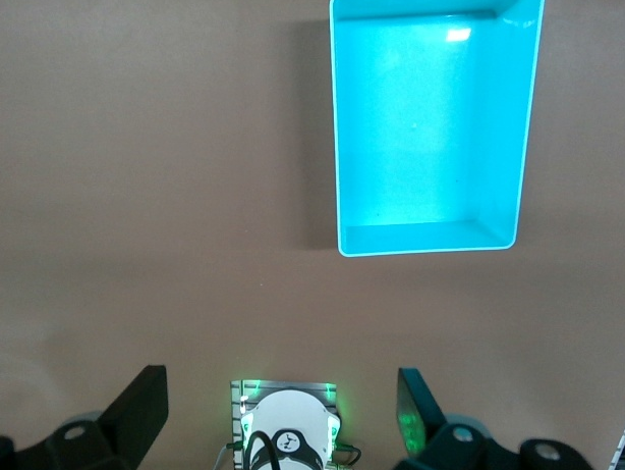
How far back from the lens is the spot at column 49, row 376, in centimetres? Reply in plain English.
The spot at column 49, row 376 is at a depth of 72.9 cm.
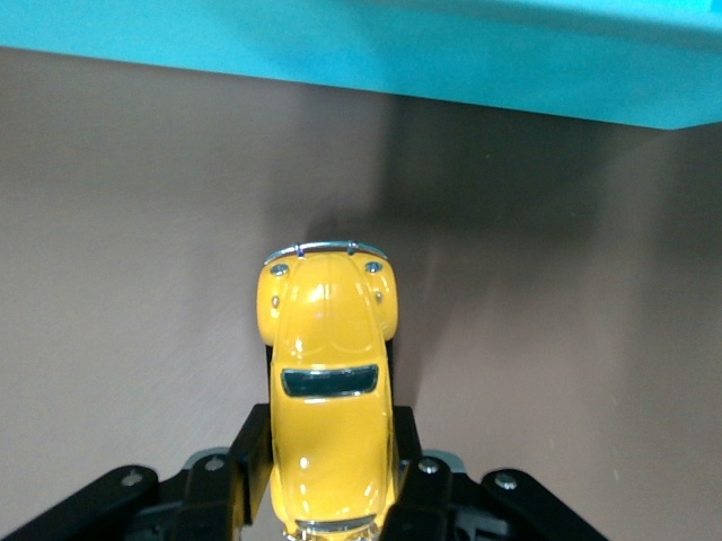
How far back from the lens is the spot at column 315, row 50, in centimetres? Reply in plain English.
The spot at column 315, row 50 is at a depth of 14.6 cm.
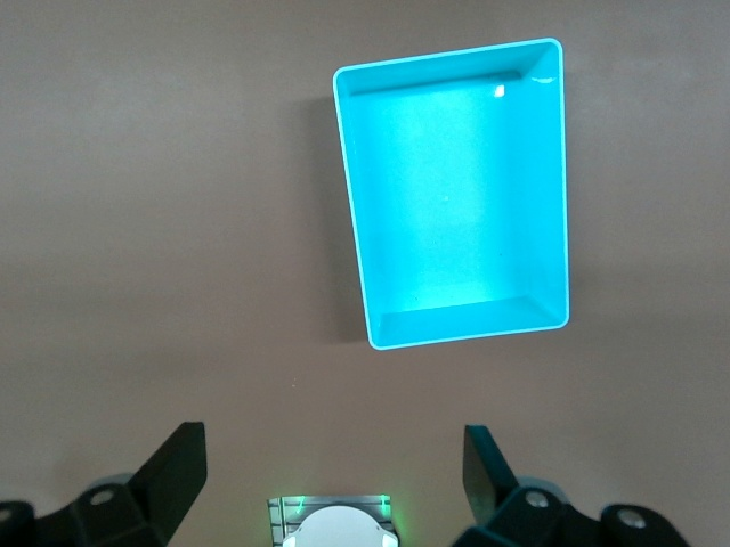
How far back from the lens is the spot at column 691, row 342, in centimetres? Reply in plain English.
The spot at column 691, row 342 is at a depth of 64.0 cm.
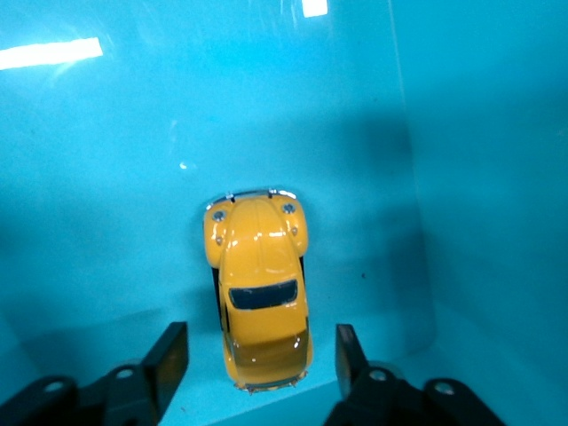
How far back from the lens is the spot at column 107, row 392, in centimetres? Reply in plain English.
The spot at column 107, row 392 is at a depth of 10.4 cm.
